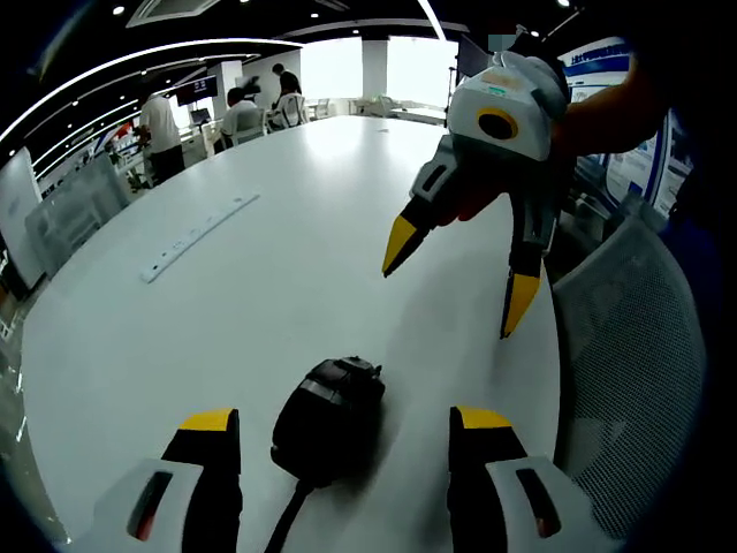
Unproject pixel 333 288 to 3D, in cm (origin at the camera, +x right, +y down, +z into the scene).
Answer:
(-2.6, -0.3, 28.5)

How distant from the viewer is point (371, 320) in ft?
0.833

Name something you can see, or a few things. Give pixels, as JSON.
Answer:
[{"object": "black strap", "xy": [286, 530]}, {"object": "mesh chair", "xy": [629, 370]}]

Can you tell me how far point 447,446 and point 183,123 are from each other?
17.507ft

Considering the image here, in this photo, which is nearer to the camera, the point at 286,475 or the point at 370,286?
the point at 286,475

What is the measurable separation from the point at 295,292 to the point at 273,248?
9.9 cm

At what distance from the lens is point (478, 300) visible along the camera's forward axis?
27.4 centimetres

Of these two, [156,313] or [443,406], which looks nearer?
[443,406]

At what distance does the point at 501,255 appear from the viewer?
1.114 ft

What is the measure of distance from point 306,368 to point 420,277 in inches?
6.93

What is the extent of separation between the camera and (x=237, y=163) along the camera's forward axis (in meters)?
0.682

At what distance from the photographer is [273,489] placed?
0.452 ft

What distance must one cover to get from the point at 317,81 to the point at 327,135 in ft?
17.126

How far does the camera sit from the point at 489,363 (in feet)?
0.706

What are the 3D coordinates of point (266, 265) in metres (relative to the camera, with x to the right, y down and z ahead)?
(-0.119, -0.034, 0.312)

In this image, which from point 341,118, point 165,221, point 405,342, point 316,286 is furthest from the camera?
point 341,118

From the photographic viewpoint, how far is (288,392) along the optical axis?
0.198 meters

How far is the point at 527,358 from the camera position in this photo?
0.215 metres
